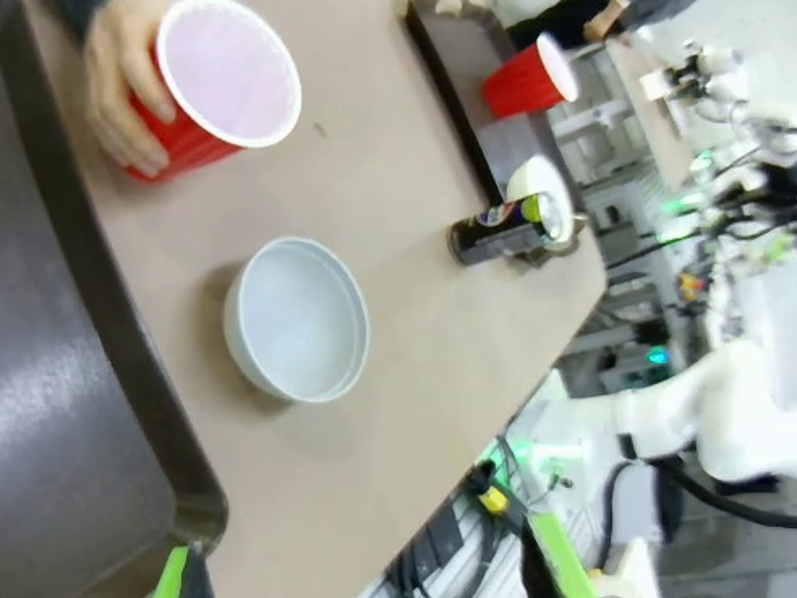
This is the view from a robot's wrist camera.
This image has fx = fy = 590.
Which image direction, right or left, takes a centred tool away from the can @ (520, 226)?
Left
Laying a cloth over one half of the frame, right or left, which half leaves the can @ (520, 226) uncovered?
Left
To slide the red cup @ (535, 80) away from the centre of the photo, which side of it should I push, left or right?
Left
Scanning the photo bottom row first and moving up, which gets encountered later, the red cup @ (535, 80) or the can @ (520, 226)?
The red cup
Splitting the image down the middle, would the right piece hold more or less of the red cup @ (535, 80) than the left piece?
More
